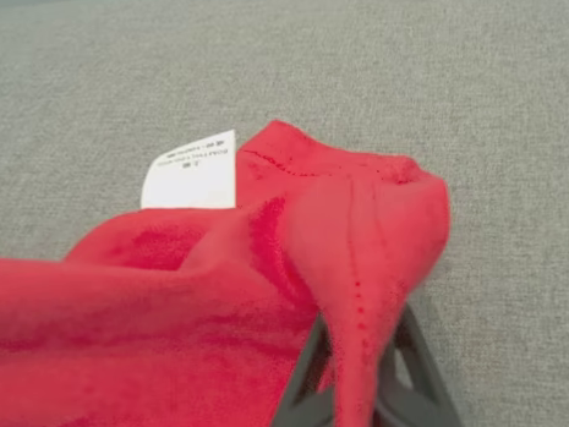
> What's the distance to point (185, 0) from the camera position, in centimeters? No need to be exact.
The camera is 40 cm from point (185, 0).
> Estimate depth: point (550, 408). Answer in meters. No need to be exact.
Point (550, 408) sits about 0.17 m away.
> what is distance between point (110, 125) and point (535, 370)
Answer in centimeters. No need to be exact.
Best guess: 23 cm.
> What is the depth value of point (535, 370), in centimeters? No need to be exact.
Estimated at 18 cm.
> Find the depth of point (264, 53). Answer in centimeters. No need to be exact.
Point (264, 53) sits about 33 cm away.
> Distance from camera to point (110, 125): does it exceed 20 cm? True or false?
True
